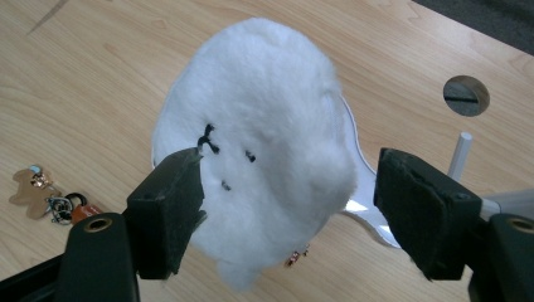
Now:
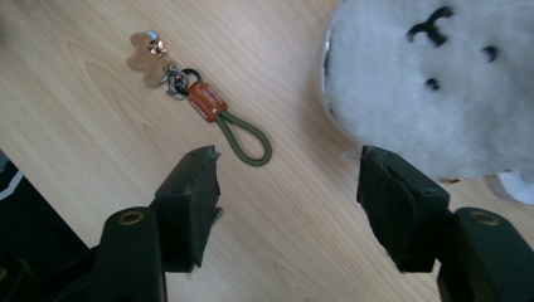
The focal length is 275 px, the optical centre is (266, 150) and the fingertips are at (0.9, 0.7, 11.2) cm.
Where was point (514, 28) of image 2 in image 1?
[248, 135]
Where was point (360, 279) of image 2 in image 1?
out of view
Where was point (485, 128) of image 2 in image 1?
[263, 219]
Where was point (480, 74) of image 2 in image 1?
[248, 173]
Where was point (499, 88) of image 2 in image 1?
[262, 183]
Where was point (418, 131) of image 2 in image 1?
[227, 228]
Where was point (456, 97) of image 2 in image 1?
[241, 194]
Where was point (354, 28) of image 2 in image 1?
[162, 146]
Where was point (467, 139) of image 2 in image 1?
[258, 229]
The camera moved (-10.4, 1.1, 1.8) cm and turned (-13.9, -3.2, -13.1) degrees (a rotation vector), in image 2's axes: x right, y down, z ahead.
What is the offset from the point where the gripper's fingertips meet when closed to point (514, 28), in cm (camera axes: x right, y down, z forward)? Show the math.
In image 1: (248, 135)
Lens distortion: small
With the camera's turn undone = (248, 135) rotated by (13.9, 3.2, 13.1) degrees = (275, 64)
Parallax in x = 275 - 514 = -239 px
Pixels from centre = 275 - 266 = 9 px
Depth = (focal length * move right - pixels from centre * move ahead) / parallax = (275 * (-10.4) - 9 * 1.8) / (-239) = (-2860 - 16.2) / (-239) = -2876.2 / (-239) = 12.0 cm
Right of the camera = (x - centre x) * depth / focal length = (514 - 266) * 12.0 / 275 = 10.8 cm
Down from the camera = (y - centre y) * depth / focal length = (28 - 150) * 12.0 / 275 = -5.3 cm
Offset = (right, down, depth) - fingertips = (10.8, -5.3, 12.0) - (0.9, 0.7, 11.2) = (9.9, -6.0, 0.8) cm
Between the fingers? no
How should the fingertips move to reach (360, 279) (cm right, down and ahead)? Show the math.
In image 1: out of view, so can't triangulate
Depth by eye: about 25.9 cm
Right of the camera: about 9.0 cm
Down from the camera: about 12.3 cm
Offset = (right, down, depth) - fingertips = (9.0, 12.3, 25.9) - (0.9, 0.7, 11.2) = (8.1, 11.6, 14.7) cm
Between the fingers? no
